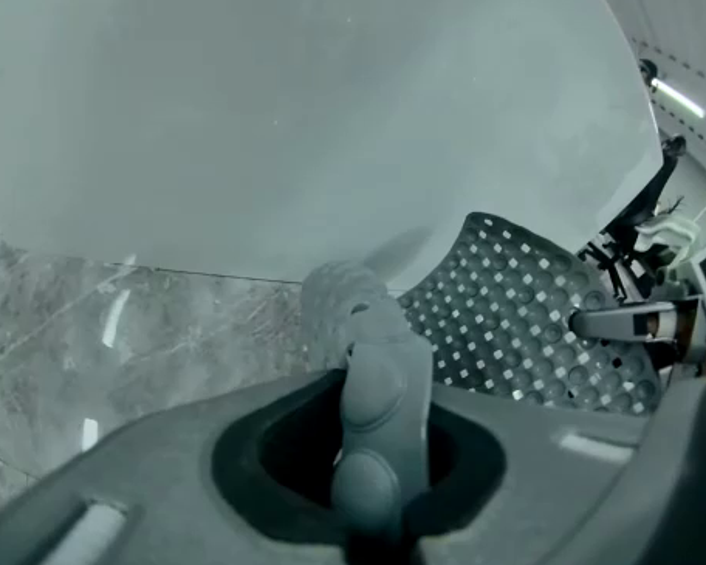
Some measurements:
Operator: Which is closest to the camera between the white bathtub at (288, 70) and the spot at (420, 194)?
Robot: the white bathtub at (288, 70)
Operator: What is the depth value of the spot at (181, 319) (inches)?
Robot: approx. 12.1 inches
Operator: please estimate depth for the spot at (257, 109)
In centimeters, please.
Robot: approx. 18.0 centimeters
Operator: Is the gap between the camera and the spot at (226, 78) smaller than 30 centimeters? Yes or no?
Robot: yes
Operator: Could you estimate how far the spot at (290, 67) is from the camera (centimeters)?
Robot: approx. 15.4 centimeters
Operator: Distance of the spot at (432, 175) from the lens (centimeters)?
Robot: approx. 28.5 centimeters
